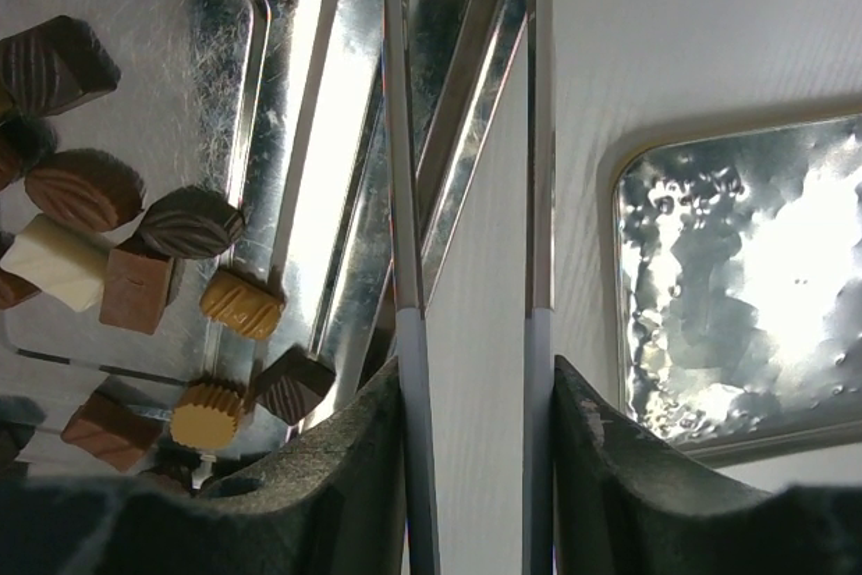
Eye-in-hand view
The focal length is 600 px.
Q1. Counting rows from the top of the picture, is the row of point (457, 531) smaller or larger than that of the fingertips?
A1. larger

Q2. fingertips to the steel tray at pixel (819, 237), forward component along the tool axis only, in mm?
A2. ~106 millimetres

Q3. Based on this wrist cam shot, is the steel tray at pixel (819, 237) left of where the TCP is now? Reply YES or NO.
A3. NO

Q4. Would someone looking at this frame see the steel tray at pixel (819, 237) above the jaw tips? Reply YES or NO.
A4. YES

